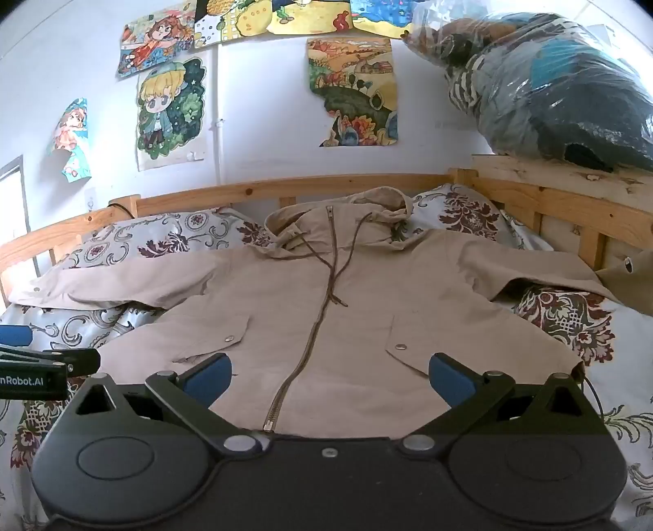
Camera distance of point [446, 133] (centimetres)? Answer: 82.8
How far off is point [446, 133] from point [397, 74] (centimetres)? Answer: 24.2
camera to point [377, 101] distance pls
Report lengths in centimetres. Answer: 79.2
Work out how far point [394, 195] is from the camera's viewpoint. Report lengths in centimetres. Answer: 64.8
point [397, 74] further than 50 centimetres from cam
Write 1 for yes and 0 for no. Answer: 1
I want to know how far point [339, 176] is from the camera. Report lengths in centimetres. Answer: 81.1
